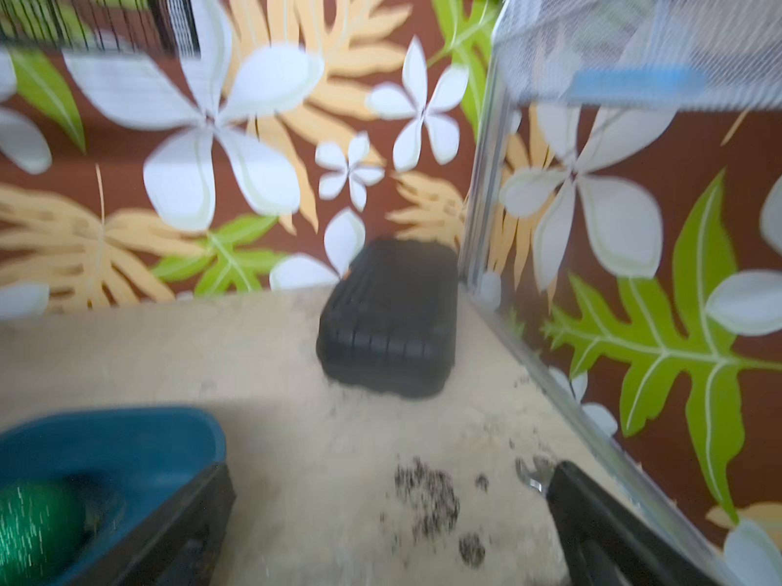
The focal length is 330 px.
whats the distance to the glittery green ball from the gripper fingers
Measure in cm. 24.0cm
